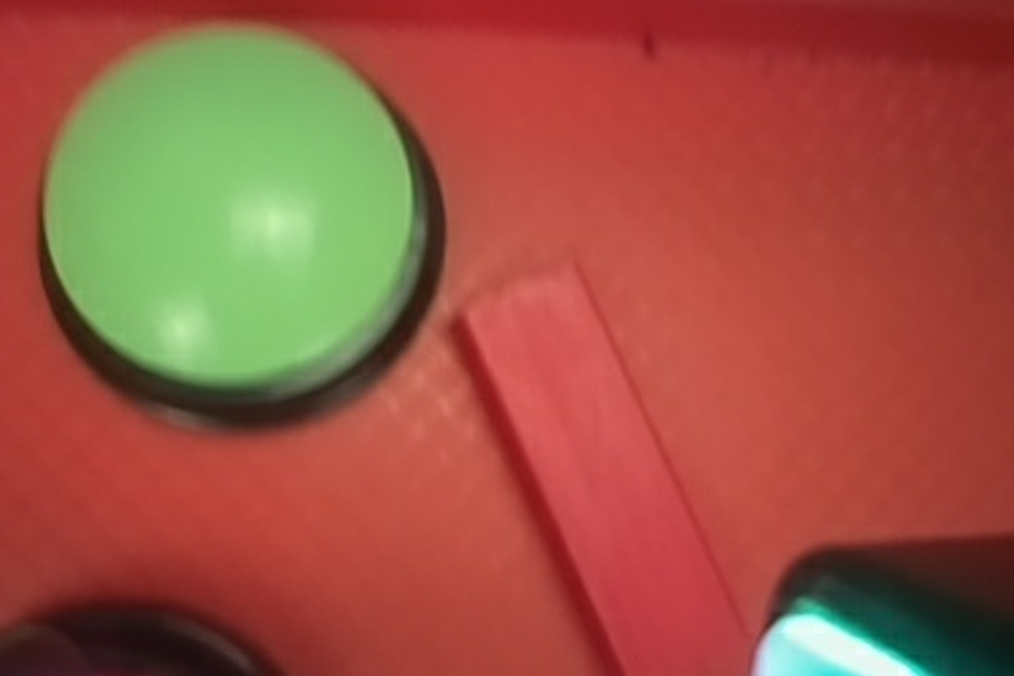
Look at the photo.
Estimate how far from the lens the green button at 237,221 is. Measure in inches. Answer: 6.4 in
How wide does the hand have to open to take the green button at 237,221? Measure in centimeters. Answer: 7.2 cm
